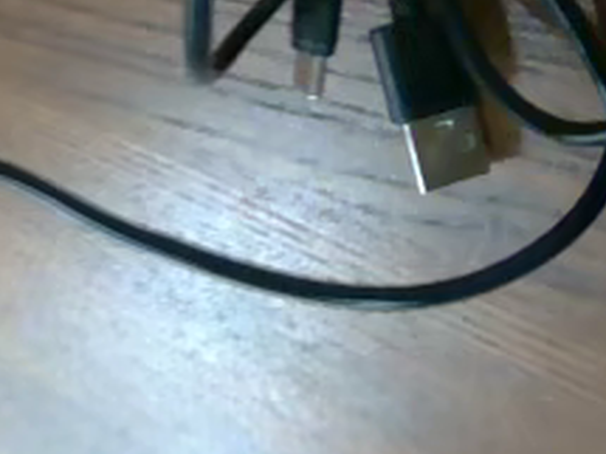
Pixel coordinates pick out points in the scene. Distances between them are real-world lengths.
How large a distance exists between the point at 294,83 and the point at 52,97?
7.9cm

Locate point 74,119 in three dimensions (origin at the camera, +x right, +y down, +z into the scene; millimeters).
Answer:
(-57, -27, 224)

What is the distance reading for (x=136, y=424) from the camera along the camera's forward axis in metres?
0.26

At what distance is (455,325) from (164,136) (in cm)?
7.7

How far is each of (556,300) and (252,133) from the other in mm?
68

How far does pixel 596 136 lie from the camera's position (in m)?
0.13

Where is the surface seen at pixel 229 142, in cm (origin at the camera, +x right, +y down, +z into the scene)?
(-1.6, -1.8, 19.4)

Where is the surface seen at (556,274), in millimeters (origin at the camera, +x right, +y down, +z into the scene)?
(42, 8, 158)

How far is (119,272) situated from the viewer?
0.777 feet

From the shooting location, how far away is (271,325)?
20.8 cm

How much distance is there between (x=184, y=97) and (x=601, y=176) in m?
0.09

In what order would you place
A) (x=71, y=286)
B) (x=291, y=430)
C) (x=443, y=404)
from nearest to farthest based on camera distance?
1. (x=443, y=404)
2. (x=291, y=430)
3. (x=71, y=286)

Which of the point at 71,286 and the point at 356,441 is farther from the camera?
the point at 71,286

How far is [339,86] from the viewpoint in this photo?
0.17 m

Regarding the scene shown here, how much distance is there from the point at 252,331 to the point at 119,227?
0.04 meters

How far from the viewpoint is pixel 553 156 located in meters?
0.15

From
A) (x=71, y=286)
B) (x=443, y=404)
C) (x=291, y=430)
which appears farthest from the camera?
(x=71, y=286)

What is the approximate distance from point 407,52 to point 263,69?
3.9 centimetres

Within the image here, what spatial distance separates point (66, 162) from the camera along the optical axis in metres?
0.23

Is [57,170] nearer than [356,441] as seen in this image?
No

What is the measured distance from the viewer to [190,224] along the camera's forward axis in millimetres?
212

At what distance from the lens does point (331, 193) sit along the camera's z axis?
0.18 m
